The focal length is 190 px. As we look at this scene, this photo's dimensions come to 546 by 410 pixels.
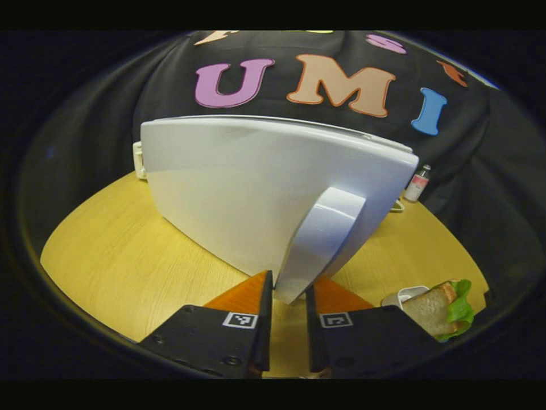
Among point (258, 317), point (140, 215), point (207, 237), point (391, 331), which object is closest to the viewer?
point (391, 331)

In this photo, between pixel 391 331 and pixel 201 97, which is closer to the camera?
pixel 391 331

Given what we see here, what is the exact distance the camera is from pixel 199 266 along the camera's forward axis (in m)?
0.246

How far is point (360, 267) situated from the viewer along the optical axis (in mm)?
256

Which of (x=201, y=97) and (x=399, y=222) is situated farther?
(x=201, y=97)

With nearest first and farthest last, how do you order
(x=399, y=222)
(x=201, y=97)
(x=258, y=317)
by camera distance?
(x=258, y=317) < (x=399, y=222) < (x=201, y=97)

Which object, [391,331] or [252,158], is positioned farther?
[252,158]

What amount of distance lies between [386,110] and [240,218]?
24.55 inches

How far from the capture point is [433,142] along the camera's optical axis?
1.418 ft

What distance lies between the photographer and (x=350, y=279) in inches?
9.27

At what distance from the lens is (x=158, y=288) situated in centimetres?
19.2

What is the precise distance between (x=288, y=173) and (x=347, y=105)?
0.539 m

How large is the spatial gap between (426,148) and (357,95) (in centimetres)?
33.7

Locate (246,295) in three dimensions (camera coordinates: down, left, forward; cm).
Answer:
(6.2, 1.7, 9.7)

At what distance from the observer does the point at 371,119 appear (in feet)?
1.553

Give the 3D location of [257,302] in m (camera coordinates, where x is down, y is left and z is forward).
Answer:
(0.062, 0.010, 0.089)

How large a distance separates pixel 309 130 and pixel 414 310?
222mm

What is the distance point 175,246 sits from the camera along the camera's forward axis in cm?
27.2

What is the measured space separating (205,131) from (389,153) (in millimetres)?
120

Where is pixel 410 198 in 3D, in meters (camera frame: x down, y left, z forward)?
(-0.030, -0.507, 0.530)

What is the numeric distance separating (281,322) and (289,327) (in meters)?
0.013

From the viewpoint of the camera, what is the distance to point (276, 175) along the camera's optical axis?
0.347ft

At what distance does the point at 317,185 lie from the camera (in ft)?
0.309
